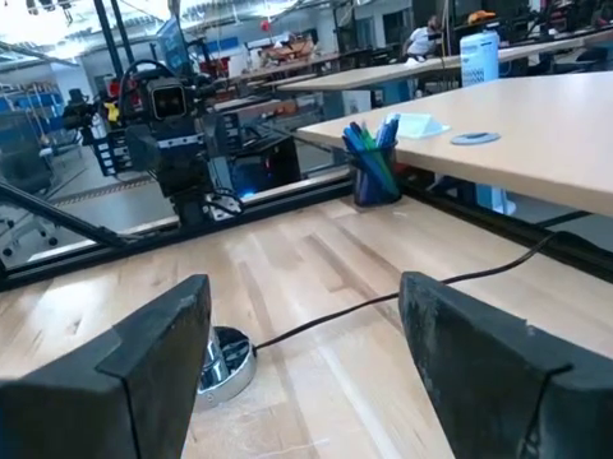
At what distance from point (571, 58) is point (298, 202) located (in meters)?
2.539

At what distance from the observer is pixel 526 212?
54.8cm

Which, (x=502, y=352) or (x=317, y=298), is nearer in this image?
(x=502, y=352)

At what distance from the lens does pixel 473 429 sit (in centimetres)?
7.9

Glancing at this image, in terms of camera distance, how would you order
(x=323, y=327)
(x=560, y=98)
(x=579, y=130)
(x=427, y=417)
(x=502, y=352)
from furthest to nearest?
(x=560, y=98) > (x=579, y=130) > (x=323, y=327) > (x=427, y=417) > (x=502, y=352)

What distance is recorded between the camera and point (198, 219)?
0.724 meters

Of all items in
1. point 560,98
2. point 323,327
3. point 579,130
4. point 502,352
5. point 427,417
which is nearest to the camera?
point 502,352

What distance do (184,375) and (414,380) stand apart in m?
0.279

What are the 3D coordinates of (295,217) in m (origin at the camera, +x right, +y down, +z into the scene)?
(-0.021, -0.021, 0.719)

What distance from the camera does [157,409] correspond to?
68 millimetres

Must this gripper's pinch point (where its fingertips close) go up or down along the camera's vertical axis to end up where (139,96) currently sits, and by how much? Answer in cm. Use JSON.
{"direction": "up", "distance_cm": 20.3}

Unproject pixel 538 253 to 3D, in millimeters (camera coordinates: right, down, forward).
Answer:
(250, 26, 471)

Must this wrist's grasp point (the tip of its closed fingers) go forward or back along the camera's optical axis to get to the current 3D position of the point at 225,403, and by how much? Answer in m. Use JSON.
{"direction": "forward", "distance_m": 0.222}

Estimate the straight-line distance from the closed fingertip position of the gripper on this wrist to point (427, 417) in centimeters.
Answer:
22.4

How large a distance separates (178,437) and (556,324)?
35.9cm

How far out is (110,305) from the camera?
530mm

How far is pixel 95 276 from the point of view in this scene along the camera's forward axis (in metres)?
0.641

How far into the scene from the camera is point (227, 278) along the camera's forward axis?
54.5cm

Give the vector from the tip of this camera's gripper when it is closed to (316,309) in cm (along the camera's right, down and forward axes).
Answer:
(0.8, 6.6, 33.1)

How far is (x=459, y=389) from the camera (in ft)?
0.271

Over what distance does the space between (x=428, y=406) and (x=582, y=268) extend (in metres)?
0.241

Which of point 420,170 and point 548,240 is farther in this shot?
point 420,170

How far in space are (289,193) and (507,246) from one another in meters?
0.417

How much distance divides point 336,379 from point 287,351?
0.061 meters

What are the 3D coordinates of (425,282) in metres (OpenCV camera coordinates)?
(0.027, 0.012, 0.098)

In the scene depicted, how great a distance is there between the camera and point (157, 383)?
6.7cm

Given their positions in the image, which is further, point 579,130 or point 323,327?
point 579,130
